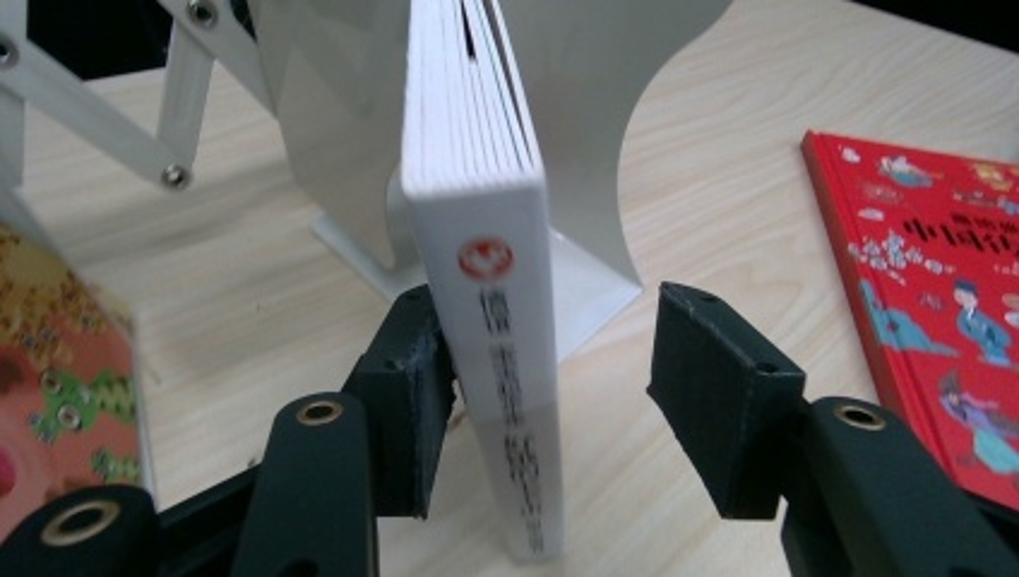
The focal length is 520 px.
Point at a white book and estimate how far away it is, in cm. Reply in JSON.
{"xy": [486, 308], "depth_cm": 6.9}
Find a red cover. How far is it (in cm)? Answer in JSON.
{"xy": [919, 205], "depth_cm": 27.3}
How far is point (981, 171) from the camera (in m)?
0.301
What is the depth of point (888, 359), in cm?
19.8
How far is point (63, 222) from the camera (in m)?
0.237
